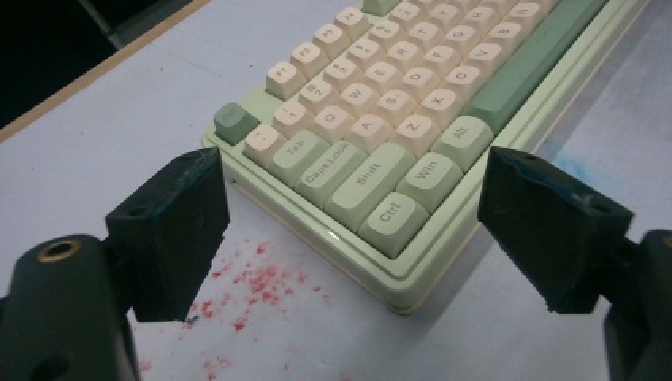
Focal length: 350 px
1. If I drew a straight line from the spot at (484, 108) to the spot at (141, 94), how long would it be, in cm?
approximately 28.8 centimetres
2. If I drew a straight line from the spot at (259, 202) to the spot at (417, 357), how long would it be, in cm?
approximately 10.6 centimetres
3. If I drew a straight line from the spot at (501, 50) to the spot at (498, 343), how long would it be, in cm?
approximately 13.0 centimetres
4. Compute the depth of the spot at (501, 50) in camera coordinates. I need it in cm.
approximately 16.3 centimetres
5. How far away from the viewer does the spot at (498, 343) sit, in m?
approximately 0.118 metres
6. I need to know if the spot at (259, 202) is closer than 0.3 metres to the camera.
yes
